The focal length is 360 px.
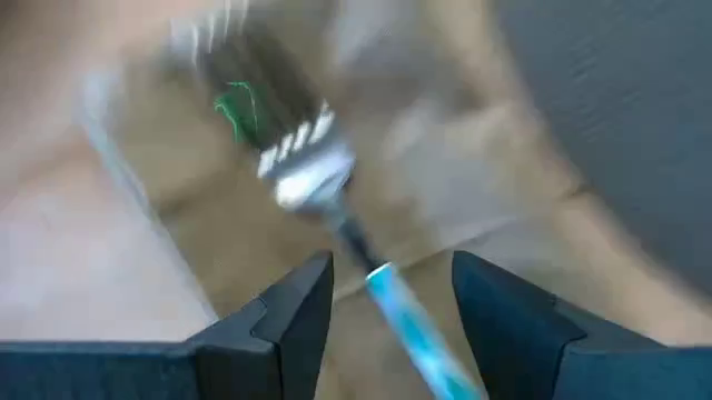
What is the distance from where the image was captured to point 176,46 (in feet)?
0.449

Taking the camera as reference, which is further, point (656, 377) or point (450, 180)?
point (450, 180)

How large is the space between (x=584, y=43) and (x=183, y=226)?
171 millimetres

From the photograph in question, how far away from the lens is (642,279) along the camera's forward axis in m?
0.143

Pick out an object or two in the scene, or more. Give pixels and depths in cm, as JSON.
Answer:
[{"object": "fork", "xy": [306, 177], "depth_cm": 13.0}]

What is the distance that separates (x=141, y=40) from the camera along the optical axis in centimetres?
14.2

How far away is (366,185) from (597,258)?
0.323ft

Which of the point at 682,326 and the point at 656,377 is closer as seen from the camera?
the point at 656,377

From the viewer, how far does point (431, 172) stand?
0.127m

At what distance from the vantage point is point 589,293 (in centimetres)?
14.3

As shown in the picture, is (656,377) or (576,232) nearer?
(656,377)

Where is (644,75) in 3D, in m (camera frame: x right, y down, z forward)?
(0.115, -0.052, 0.143)

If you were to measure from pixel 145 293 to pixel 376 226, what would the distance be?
96 mm

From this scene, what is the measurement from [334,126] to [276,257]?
52 millimetres

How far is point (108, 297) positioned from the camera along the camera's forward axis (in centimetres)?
14.1

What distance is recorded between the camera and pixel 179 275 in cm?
14.1

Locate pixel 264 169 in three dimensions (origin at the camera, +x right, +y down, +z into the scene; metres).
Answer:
(-0.035, -0.013, 0.132)

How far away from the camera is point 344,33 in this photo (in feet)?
0.434
